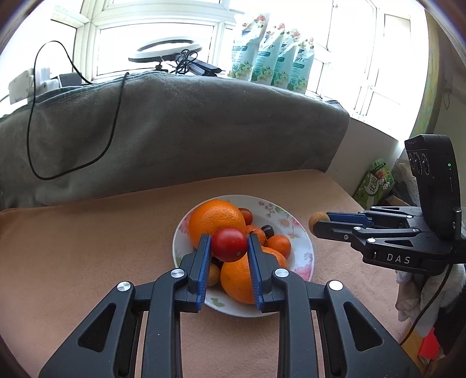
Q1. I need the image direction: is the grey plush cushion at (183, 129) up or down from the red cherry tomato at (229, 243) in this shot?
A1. Up.

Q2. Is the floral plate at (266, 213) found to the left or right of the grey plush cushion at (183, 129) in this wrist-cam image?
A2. Right.

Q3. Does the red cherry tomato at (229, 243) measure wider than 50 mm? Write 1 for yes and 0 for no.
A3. 0

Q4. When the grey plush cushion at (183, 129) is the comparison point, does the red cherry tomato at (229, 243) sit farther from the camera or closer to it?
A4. Closer.

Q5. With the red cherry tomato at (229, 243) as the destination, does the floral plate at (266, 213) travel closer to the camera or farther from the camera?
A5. Closer.

